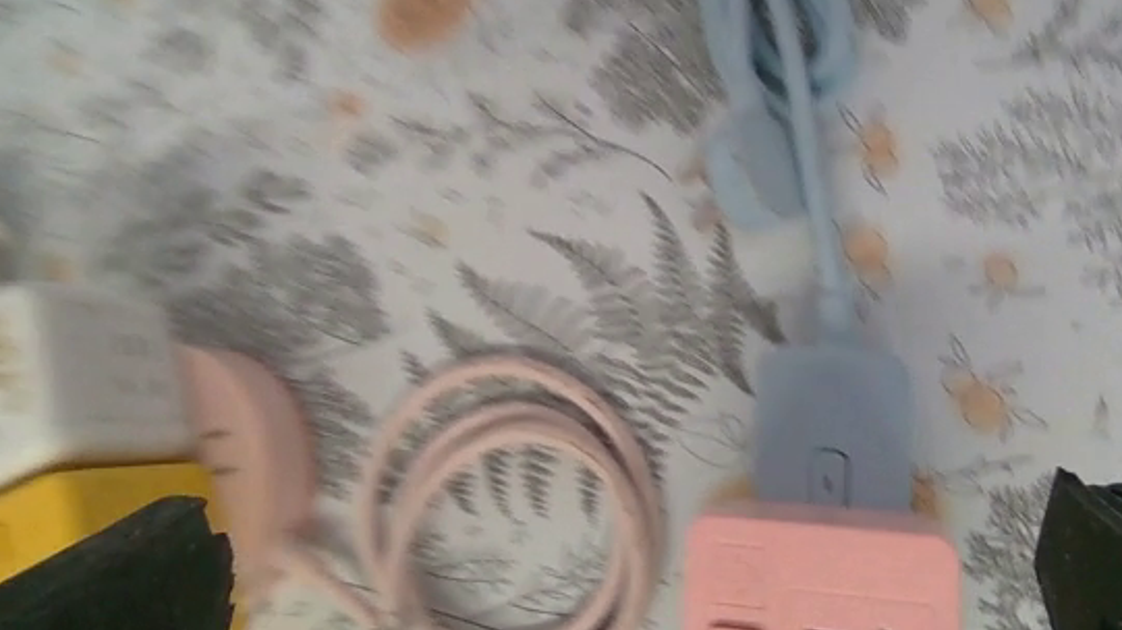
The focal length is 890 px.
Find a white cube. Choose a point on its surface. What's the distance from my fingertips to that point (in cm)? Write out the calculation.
Where the fingertips would meet: pixel (652, 544), depth ≈ 9.5 cm
White cube: pixel (34, 380), depth ≈ 25.3 cm
Ahead = object depth - fingertip depth = 25.3 - 9.5 = 15.8 cm
Right of the fingertips ≈ -17.4 cm
Down from the fingertips ≈ 1.0 cm
Straight-line distance = √(ahead² + right² + down²) = √(15.8² + (-17.4)² + 1.0²) = 23.5 cm
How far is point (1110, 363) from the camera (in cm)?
26.5
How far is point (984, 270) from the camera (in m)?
0.280
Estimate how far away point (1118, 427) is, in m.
0.261
